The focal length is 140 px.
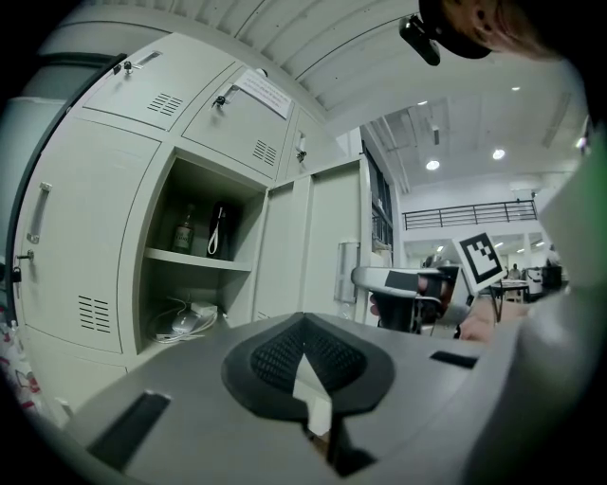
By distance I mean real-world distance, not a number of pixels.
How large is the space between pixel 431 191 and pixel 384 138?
3.113m

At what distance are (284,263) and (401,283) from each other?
0.212 meters

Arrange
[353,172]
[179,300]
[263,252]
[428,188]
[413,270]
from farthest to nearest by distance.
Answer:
[428,188]
[179,300]
[263,252]
[353,172]
[413,270]

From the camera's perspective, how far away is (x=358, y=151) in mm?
2198

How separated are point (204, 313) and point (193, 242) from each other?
29.8 cm

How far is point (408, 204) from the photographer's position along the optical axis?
16.764 feet

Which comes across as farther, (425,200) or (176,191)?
(425,200)

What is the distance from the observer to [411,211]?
4989mm

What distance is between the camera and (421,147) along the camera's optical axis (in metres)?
3.314

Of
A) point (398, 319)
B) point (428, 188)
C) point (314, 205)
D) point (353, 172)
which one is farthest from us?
point (428, 188)

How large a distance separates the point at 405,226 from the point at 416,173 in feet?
7.181

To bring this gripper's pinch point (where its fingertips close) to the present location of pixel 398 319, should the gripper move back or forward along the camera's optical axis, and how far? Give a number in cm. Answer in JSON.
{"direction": "forward", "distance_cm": 5.5}

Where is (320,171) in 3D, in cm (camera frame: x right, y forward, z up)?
(3.6, 27.2, 14.2)

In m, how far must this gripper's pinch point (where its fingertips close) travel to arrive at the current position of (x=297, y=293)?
0.144

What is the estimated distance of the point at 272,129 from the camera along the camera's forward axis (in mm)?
384

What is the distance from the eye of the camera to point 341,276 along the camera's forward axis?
0.697 feet

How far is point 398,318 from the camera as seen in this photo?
0.165 m

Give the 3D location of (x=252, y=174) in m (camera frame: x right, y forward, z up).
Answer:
(-0.127, 0.337, 0.172)

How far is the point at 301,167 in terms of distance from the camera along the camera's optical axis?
1.529 ft

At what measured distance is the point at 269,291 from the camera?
0.305 metres

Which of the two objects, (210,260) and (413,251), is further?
(413,251)

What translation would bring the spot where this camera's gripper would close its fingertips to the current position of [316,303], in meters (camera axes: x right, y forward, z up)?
(0.015, 0.120, -0.052)

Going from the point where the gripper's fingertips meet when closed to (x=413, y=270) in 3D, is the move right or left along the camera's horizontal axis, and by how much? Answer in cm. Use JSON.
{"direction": "right", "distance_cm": 11.5}

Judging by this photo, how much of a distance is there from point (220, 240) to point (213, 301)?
377 mm

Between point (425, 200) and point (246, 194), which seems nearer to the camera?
point (246, 194)

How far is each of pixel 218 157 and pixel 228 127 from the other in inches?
3.93

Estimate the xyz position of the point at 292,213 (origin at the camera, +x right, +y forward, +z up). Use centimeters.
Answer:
(-2.1, 29.7, 5.9)
